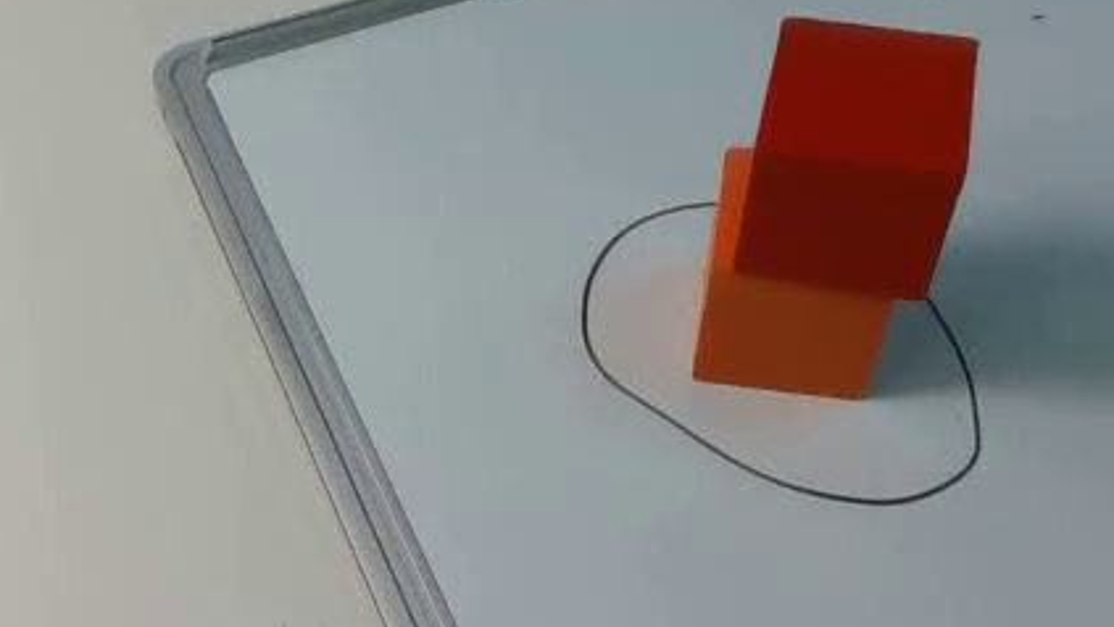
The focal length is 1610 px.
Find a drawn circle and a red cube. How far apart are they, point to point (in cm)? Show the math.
Drawn circle: at (588, 293), depth ≈ 50.2 cm
Red cube: at (862, 143), depth ≈ 39.7 cm
Difference in the image plane ≈ 6.5 cm
Depth difference = 50.2 - 39.7 = 10.5 cm
Total distance = √(difference in the image plane² + depth difference²) = √(6.5² + 10.5²) = 12.3 cm
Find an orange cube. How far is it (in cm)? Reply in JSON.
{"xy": [794, 338], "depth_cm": 45.2}
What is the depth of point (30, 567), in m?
0.450
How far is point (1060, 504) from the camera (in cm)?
44.5
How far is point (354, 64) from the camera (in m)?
0.581
